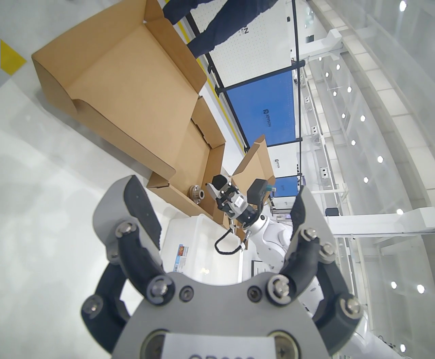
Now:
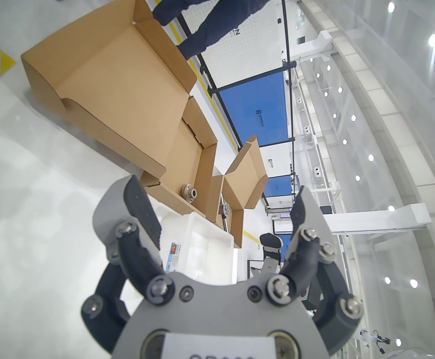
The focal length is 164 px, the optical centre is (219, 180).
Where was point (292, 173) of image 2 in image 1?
[298, 174]
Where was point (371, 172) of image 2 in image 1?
[380, 174]
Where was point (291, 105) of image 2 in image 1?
[299, 105]
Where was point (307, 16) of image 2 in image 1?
[316, 14]
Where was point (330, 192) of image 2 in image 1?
[337, 194]
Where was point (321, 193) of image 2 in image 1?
[327, 194]
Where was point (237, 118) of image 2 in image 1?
[244, 118]
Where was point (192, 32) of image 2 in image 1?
[201, 31]
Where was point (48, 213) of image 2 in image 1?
[57, 213]
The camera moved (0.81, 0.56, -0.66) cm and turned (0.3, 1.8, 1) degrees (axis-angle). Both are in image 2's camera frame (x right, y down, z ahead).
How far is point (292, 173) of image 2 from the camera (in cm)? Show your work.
In image 1: (298, 174)
Lens distortion: small
With the camera's turn undone = (298, 174) rotated by (-0.3, -1.8, -1) degrees = (292, 174)
Shift in y = 174 − 173 = 1 px, too small to triangulate
Depth ≈ 393.8 cm
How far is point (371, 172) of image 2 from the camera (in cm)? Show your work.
In image 1: (380, 174)
Lens distortion: too large to triangulate
Depth ≈ 423.5 cm
